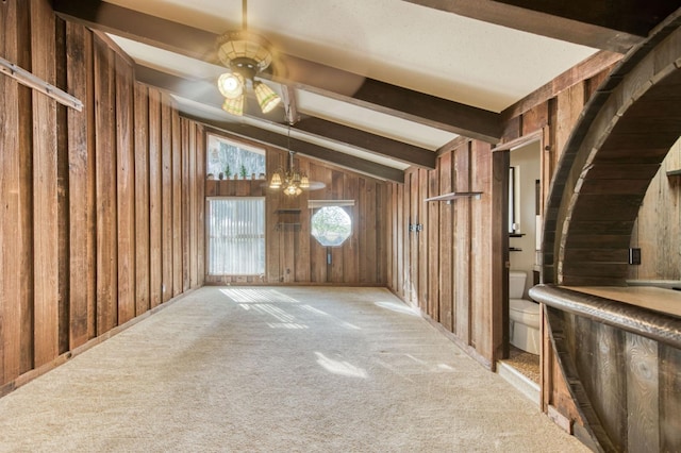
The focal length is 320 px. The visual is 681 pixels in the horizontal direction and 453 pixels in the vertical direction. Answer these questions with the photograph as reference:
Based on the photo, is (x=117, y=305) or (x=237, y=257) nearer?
(x=117, y=305)

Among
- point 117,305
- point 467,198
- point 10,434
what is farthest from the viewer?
point 117,305

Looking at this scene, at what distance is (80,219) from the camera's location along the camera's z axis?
3.18m

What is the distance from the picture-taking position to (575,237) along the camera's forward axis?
3.46 ft

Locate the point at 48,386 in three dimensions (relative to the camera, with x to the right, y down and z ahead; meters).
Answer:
(-2.25, 1.23, 2.46)

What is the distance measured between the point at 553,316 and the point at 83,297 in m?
3.95

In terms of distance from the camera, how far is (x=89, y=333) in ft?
10.8

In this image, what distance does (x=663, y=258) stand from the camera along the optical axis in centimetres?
217

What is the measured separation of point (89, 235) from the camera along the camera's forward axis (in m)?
3.34

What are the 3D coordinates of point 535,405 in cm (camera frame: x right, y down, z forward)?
(134, 123, 219)

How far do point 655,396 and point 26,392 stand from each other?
3.59 metres

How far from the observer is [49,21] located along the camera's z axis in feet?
9.19

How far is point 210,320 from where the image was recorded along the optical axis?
418 cm

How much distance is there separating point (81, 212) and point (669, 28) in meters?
4.18

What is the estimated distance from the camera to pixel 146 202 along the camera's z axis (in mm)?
4496

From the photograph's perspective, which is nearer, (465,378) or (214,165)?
(465,378)

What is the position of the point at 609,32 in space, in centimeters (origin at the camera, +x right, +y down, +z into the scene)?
(93, -67, 111)

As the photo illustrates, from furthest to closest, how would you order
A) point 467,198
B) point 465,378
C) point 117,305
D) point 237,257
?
point 237,257
point 117,305
point 467,198
point 465,378

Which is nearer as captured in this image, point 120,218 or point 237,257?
point 120,218

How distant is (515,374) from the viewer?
8.04 ft

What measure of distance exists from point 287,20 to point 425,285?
348 centimetres

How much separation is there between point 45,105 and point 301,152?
3361 millimetres

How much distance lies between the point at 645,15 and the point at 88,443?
3172mm
